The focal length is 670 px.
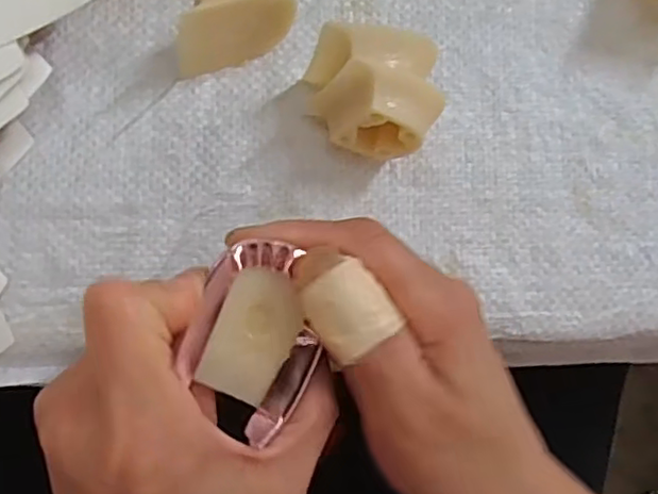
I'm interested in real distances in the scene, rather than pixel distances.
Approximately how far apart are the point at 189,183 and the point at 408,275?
0.101 meters

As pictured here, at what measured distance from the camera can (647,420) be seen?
3.708ft

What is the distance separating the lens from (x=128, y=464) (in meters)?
0.157

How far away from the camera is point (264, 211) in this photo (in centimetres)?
25.9

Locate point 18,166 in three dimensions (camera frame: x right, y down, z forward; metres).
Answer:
(-0.116, -0.030, 0.236)

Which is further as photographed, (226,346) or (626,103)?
(626,103)

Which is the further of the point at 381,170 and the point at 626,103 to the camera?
the point at 626,103

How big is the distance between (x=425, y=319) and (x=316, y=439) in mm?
48

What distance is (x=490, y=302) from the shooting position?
0.924 ft

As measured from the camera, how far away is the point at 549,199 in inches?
11.54

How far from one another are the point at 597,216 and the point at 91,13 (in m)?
0.224

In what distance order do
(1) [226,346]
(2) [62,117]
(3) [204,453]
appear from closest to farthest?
(3) [204,453] < (1) [226,346] < (2) [62,117]

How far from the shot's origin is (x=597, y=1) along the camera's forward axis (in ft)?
1.010

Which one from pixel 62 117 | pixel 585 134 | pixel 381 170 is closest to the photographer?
pixel 62 117

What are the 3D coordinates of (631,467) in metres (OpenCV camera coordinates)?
(0.464, 0.345, 1.116)

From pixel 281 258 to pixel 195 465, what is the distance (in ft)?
0.208

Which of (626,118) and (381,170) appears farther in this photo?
(626,118)

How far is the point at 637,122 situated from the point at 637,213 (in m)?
0.039

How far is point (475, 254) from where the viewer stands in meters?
0.282

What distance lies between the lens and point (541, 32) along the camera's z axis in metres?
0.301

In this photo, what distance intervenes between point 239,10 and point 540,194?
5.72 inches

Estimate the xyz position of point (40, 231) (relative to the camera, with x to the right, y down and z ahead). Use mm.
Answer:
(-108, -6, 236)

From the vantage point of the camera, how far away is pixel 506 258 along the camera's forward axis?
286 millimetres
